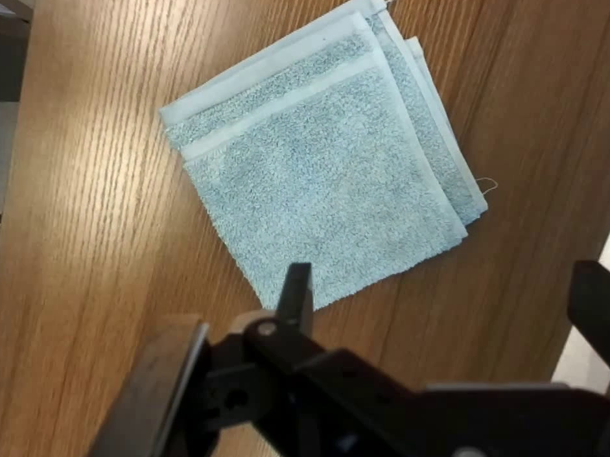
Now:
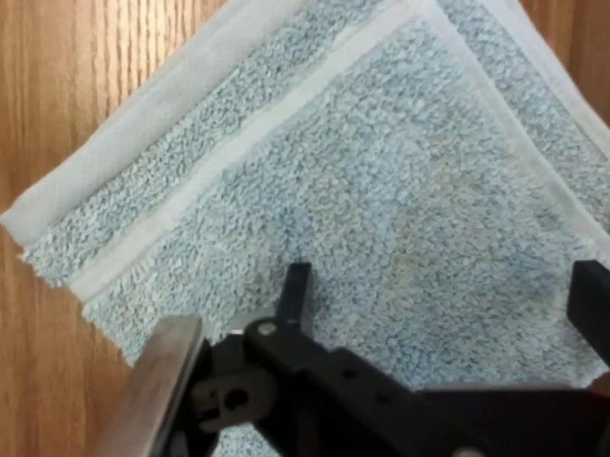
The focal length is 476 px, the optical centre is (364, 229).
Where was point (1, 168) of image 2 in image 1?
[164, 86]
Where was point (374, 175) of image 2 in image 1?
[339, 133]
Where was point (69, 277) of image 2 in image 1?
[184, 146]
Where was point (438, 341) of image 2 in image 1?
[352, 221]
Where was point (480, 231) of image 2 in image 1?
[383, 174]
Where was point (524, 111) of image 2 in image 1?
[416, 122]
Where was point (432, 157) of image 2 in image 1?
[368, 132]
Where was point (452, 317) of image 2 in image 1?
[362, 211]
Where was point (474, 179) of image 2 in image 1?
[386, 148]
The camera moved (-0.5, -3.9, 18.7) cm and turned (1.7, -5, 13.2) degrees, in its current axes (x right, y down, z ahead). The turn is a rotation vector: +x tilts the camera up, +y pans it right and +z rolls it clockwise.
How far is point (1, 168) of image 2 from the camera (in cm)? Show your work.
Same point in image 1: (164, 86)
Lens distortion: small
Without the rotation = (164, 86) rotated by (-1.7, 5, -13.2) degrees = (188, 148)
Disparity in x = 188 - 1 = 187 px
Pixels from centre = 188 - 364 = -176 px
Depth = (focal length × move right - pixels from centre × move ahead) / disparity = (476 × (-0.5) - (-176) × 18.7) / 187 = (-238 - (-3291.2)) / 187 = 3053.2 / 187 = 16.3 cm
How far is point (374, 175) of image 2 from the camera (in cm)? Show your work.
Same point in image 1: (339, 133)
Lens distortion: small
Without the rotation = (339, 133) rotated by (-1.7, 5, -13.2) degrees = (361, 151)
Disparity in y = 151 - 175 = -24 px
Pixels from centre = 151 - 229 = -78 px
Depth = (focal length × move down - pixels from centre × move ahead) / disparity = (476 × (-3.9) - (-78) × 18.7) / (-24) = (-1856.4 - (-1458.6)) / (-24) = -397.8 / (-24) = 16.6 cm
